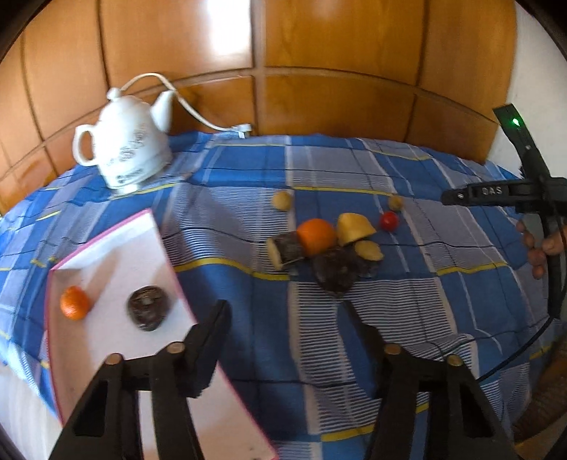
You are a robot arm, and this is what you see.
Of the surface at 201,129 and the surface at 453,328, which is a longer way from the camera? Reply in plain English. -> It would be the surface at 201,129.
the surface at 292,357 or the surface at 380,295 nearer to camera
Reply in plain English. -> The surface at 292,357, I think.
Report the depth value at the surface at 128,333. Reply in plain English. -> Roughly 16.4 centimetres.
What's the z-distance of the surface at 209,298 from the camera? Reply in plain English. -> 18.9 centimetres from the camera.
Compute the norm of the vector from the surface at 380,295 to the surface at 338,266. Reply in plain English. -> Close to 5.9 centimetres.
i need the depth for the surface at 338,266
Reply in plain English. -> Somewhere near 19.9 centimetres.
